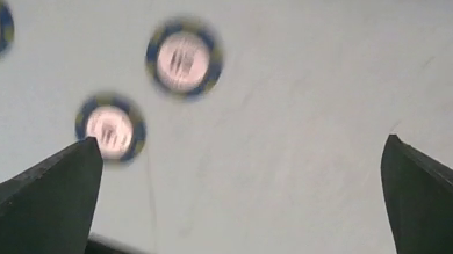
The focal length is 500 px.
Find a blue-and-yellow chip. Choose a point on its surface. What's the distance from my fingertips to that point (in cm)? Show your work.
Where the fingertips would meet: pixel (239, 154), depth ≈ 14.9 cm
Blue-and-yellow chip: pixel (184, 56), depth ≈ 25.6 cm
Forward = object depth - fingertip depth = 25.6 - 14.9 = 10.7 cm
Right of the fingertips ≈ -2.9 cm
Down from the fingertips ≈ -3.8 cm
Straight-line distance = √(forward² + right² + down²) = √(10.7² + (-2.9)² + (-3.8)²) = 11.7 cm
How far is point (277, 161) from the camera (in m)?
0.267
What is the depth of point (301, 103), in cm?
25.6
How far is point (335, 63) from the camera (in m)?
0.248
